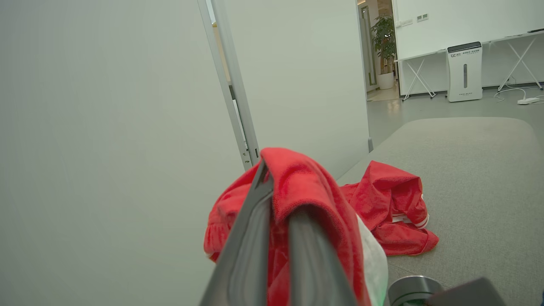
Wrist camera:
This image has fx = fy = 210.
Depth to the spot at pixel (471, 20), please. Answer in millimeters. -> Roughly 2622 millimeters from the viewpoint.
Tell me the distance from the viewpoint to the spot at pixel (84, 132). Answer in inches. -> Around 17.7 inches.
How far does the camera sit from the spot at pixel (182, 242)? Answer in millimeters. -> It's 610 millimeters away.
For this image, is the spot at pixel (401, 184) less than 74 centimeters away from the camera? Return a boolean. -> true
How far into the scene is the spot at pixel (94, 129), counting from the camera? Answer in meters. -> Approximately 0.463 meters.
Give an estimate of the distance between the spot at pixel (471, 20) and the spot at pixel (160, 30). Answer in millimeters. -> Roughly 3863 millimeters in a straight line.
